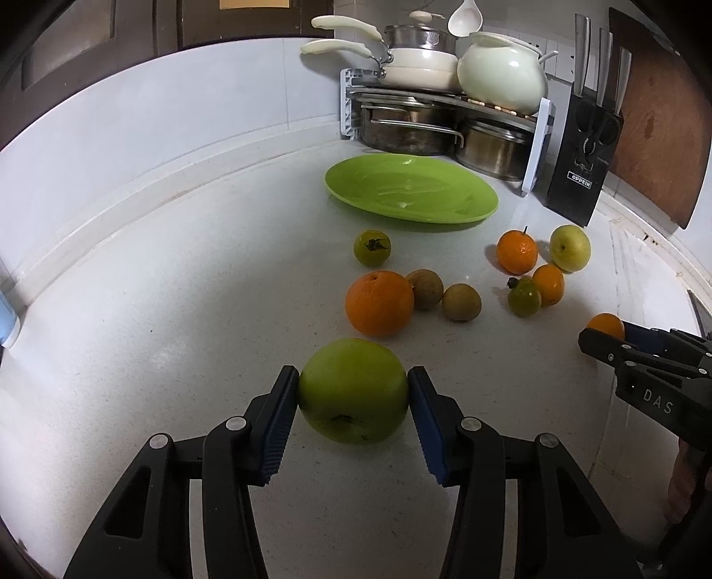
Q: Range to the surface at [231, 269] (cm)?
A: 22.3cm
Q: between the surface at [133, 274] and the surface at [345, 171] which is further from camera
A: the surface at [345, 171]
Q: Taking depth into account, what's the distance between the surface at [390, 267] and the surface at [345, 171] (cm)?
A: 19.5cm
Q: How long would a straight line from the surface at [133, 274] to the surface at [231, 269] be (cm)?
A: 12.8cm
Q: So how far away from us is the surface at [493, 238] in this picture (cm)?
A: 25.8cm
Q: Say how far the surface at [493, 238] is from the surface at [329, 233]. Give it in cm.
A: 17.2cm
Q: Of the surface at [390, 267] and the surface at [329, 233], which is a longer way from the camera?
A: the surface at [329, 233]
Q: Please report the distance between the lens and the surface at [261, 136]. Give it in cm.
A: 41.3cm
